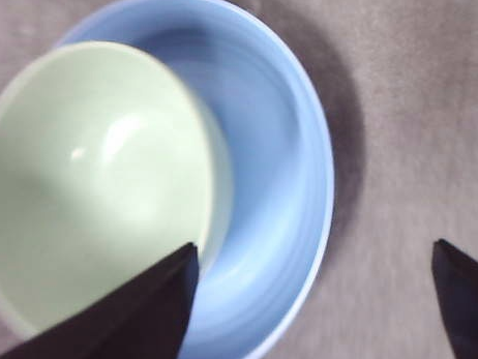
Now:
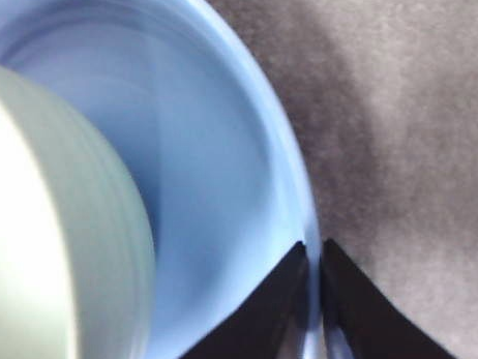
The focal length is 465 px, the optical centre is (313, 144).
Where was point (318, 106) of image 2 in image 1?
[321, 82]
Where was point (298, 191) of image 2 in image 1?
[315, 115]
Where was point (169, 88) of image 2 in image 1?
[230, 78]
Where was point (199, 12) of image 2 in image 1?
[255, 26]
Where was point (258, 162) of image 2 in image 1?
[287, 115]
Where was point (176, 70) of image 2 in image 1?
[234, 67]
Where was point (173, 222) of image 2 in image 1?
[233, 160]
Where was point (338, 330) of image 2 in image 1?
on the gripper
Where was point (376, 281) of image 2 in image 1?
[362, 181]
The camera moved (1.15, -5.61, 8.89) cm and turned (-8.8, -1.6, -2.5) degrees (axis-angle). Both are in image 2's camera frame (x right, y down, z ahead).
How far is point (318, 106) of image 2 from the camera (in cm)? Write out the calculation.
Same point in image 1: (321, 82)
Lens distortion: small
Corrected for the turn = (321, 82) rotated by (8.8, 1.6, 2.5) degrees = (339, 8)
Disparity in y = 8 - 106 = -98 px
Pixels from centre = 8 - 144 = -136 px
Depth = (focal length * move down - pixels from centre * move ahead) / disparity = (465 * (-5.61) - (-136) * 8.89) / (-98) = (-2608.65 - (-1209.04)) / (-98) = -1399.61 / (-98) = 14.3 cm
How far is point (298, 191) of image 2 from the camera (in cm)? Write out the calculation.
Same point in image 1: (315, 115)
Lens distortion: small
Corrected for the turn = (315, 115) rotated by (8.8, 1.6, 2.5) degrees = (331, 42)
Disparity in y = 42 - 191 = -149 px
Pixels from centre = 42 - 144 = -102 px
Depth = (focal length * move down - pixels from centre * move ahead) / disparity = (465 * (-5.61) - (-102) * 8.89) / (-149) = (-2608.65 - (-906.78)) / (-149) = -1701.87 / (-149) = 11.4 cm
